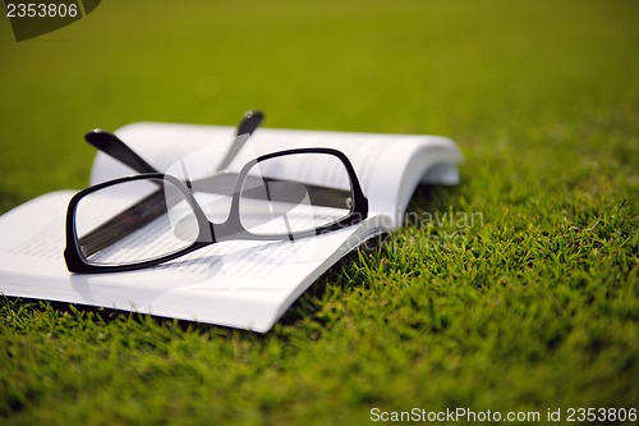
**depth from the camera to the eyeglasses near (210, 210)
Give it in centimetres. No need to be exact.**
Its depth is about 41 cm.

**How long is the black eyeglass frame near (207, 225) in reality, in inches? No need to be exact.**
Roughly 5 in.

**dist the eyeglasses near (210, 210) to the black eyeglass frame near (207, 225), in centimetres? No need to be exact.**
I get 4 cm.

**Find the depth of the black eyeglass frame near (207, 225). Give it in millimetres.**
375 mm.

